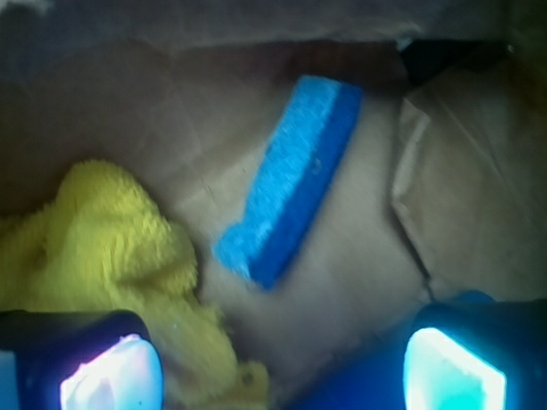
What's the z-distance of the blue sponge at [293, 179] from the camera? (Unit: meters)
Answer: Roughly 0.096 meters from the viewpoint.
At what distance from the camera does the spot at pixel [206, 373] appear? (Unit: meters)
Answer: 0.078 meters.
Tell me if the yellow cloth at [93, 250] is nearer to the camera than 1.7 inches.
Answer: no
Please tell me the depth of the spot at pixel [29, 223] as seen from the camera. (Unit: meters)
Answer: Close to 0.096 meters.
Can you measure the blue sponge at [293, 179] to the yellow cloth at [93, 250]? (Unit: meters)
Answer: About 0.055 meters, straight-line.
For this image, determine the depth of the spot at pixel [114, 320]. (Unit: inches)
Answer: 2.4 inches.
